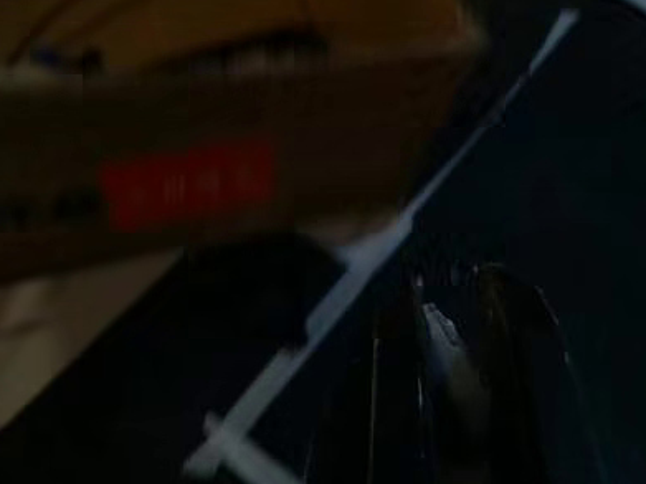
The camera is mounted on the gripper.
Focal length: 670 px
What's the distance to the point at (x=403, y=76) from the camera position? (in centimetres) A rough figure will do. 37 centimetres.
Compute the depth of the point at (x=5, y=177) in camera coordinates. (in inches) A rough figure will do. The point at (x=5, y=177) sits about 14 inches away.
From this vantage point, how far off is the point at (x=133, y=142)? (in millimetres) Somewhere near 350 millimetres.
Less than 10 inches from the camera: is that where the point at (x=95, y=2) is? No.
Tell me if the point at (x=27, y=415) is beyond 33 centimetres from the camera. Yes.
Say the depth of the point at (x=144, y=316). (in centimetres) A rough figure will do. Roughly 82 centimetres from the viewpoint.
